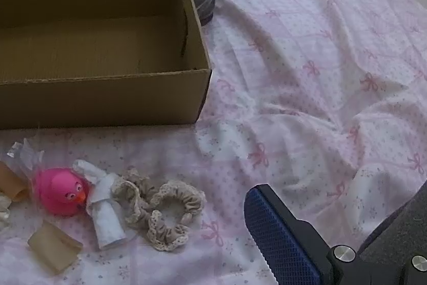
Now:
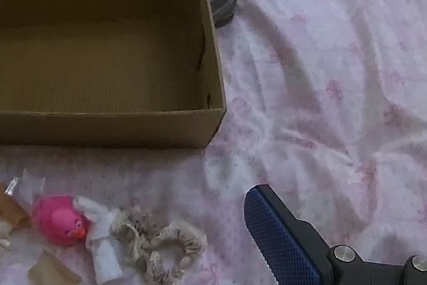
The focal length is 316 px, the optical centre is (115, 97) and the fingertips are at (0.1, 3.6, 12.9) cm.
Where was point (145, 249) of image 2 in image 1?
[145, 209]
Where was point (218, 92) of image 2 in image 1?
[204, 62]
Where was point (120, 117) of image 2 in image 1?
[115, 80]
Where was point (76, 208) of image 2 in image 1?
[75, 171]
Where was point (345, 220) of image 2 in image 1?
[338, 172]
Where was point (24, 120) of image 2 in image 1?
[25, 91]
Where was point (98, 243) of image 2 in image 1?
[98, 206]
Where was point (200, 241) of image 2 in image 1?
[199, 197]
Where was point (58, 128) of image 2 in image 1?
[54, 104]
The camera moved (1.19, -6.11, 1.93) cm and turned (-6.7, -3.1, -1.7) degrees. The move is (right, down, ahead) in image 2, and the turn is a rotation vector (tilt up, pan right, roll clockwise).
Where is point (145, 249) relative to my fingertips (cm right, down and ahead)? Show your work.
In image 1: (145, 209)
Lens distortion: too large to triangulate
Depth ≈ 24.3 cm
Right of the camera ≈ 2.5 cm
Down from the camera ≈ 12.7 cm
Offset = (right, down, depth) - fingertips = (2.5, 12.7, 24.3) - (0.1, 3.6, 12.9) = (2.4, 9.1, 11.4) cm
If I closed now, would that point be between the fingertips? no
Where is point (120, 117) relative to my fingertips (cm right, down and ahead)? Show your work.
In image 1: (115, 80)
Lens distortion: small
Corrected for the turn = (115, 80) rotated by (6.7, 3.1, 1.7) degrees = (133, 43)
Parallax in y = 43 - 117 = -74 px
Pixels from centre = 43 - 97 = -54 px
Depth = (focal length × move down - pixels from centre × move ahead) / parallax = (316 × (-6.11) - (-54) × 1.93) / (-74) = (-1930.76 - (-104.22)) / (-74) = -1826.54 / (-74) = 24.7 cm
Right of the camera = (x - centre x) × depth / focal length = (120 - 115) × 24.7 / 316 = 0.4 cm
Down from the camera = (y - centre y) × depth / focal length = (117 - 97) × 24.7 / 316 = 1.6 cm
Offset = (right, down, depth) - fingertips = (0.4, 1.6, 24.7) - (0.1, 3.6, 12.9) = (0.3, -2.0, 11.8) cm
If I closed now, would that point be between the fingertips? no
